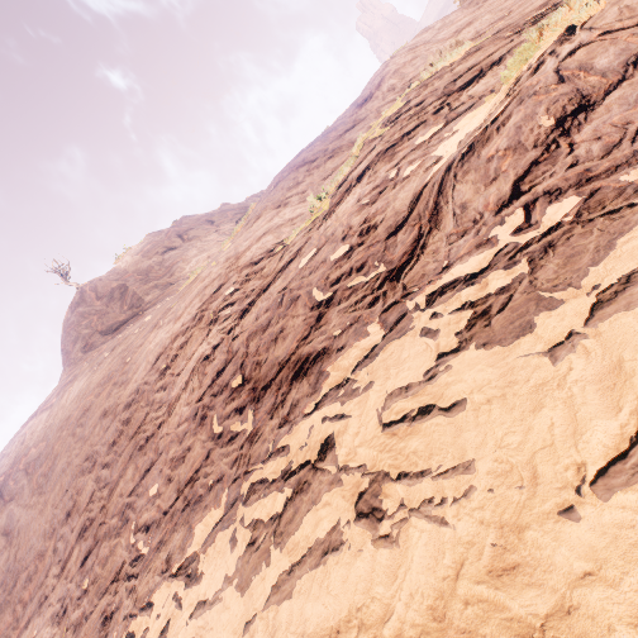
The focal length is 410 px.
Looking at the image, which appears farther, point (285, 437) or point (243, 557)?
point (285, 437)

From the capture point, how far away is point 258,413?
602 centimetres

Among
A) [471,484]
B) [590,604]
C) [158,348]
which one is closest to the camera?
[590,604]

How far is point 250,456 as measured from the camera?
543cm

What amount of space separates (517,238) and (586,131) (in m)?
1.11

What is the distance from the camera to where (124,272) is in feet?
104

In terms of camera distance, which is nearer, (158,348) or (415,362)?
(415,362)

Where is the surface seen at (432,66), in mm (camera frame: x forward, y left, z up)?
(10168, -2818, 6369)

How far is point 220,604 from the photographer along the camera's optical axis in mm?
3763

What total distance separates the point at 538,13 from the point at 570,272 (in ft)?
28.1

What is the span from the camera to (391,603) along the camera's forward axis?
2.17 meters

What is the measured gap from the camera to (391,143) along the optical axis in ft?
26.1

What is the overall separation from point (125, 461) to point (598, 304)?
11.0 meters

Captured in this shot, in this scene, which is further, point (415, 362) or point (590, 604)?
point (415, 362)

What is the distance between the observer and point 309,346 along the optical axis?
5.87m

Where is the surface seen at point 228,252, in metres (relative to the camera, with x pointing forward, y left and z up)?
(13.11, 3.01, 2.21)

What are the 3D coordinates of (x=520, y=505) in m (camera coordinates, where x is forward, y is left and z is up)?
(1.97, -0.93, -0.86)

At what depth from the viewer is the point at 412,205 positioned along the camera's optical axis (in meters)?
5.64

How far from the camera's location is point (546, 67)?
4.22m

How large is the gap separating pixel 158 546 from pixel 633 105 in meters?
8.00

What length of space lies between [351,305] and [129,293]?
1099 inches

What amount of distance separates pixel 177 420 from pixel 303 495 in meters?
6.03

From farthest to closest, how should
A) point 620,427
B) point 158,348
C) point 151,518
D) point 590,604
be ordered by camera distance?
point 158,348
point 151,518
point 620,427
point 590,604
